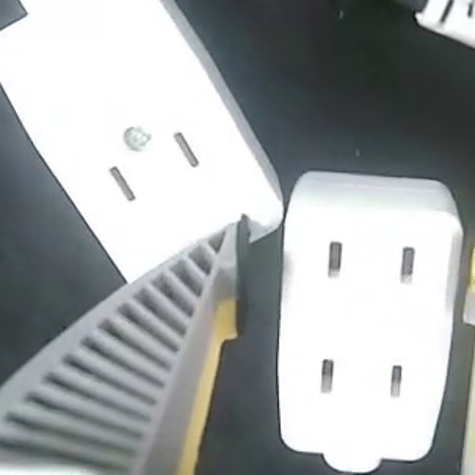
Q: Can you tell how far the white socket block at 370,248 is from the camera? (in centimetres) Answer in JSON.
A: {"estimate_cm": 11.7}
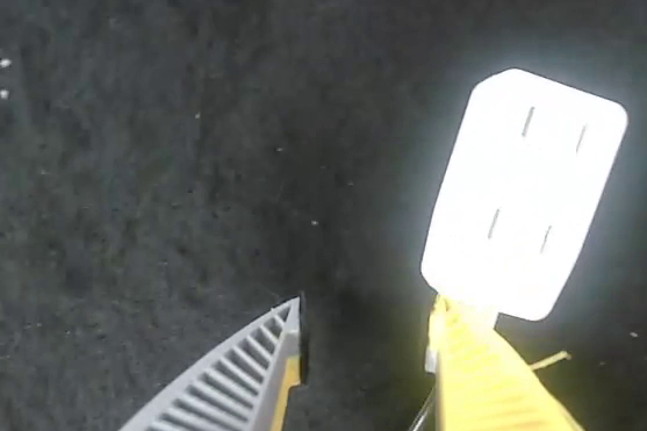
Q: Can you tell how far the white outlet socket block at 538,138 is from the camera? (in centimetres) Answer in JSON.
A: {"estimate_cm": 11.4}
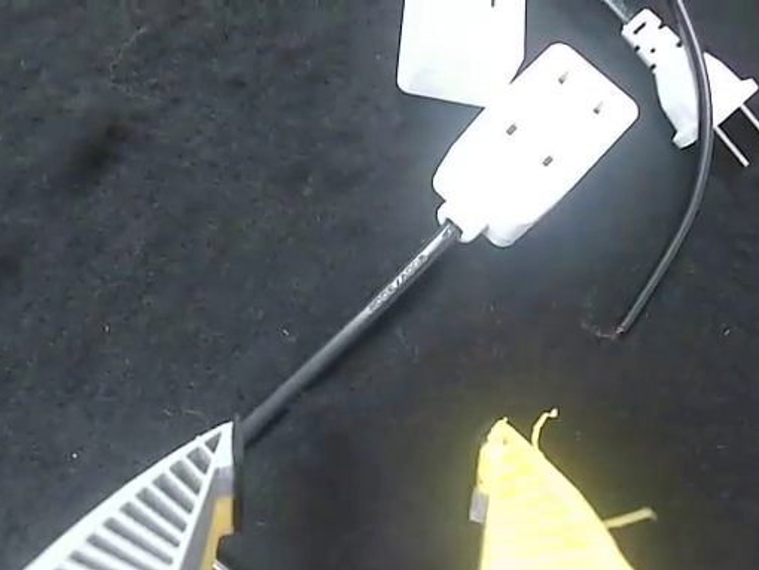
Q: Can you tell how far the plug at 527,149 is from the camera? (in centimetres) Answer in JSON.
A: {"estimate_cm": 16.5}
